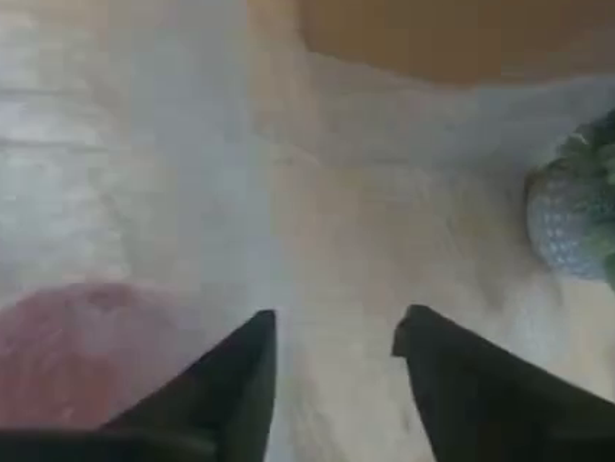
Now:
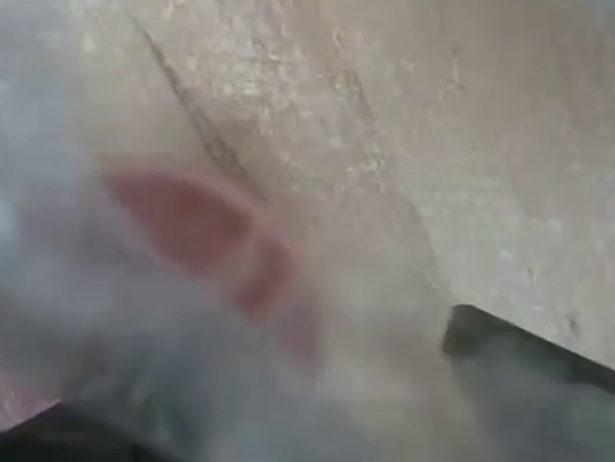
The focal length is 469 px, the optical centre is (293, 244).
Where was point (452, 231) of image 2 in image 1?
[321, 337]
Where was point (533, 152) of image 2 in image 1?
[375, 282]
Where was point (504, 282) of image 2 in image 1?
[358, 379]
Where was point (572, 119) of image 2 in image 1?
[399, 261]
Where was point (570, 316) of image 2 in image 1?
[405, 409]
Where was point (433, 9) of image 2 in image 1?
[311, 179]
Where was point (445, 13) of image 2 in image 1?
[319, 182]
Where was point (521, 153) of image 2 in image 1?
[368, 282]
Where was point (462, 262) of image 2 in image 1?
[328, 361]
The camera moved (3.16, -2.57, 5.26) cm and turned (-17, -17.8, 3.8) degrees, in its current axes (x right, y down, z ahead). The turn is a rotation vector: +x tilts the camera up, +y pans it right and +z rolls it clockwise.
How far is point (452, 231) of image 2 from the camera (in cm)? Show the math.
In image 1: (321, 337)
Lens distortion: small
With the camera's turn undone = (321, 337) rotated by (17, 17.8, -3.8) degrees = (476, 190)
Shift in y = 190 - 231 = -41 px
Pixels from centre = 190 - 244 = -54 px
Depth = (focal length * move down - pixels from centre * move ahead) / shift = (469 * (-2.57) - (-54) * 5.26) / (-41) = (-1205.33 - (-284.04)) / (-41) = -921.29 / (-41) = 22.5 cm
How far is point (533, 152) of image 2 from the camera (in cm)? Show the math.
In image 1: (375, 282)
Lens distortion: small
With the camera's turn undone = (375, 282) rotated by (17, 17.8, -3.8) degrees = (542, 124)
Shift in y = 124 - 152 = -28 px
Pixels from centre = 124 - 244 = -120 px
Depth = (focal length * move down - pixels from centre * move ahead) / shift = (469 * (-2.57) - (-120) * 5.26) / (-28) = (-1205.33 - (-631.2)) / (-28) = -574.13 / (-28) = 20.5 cm
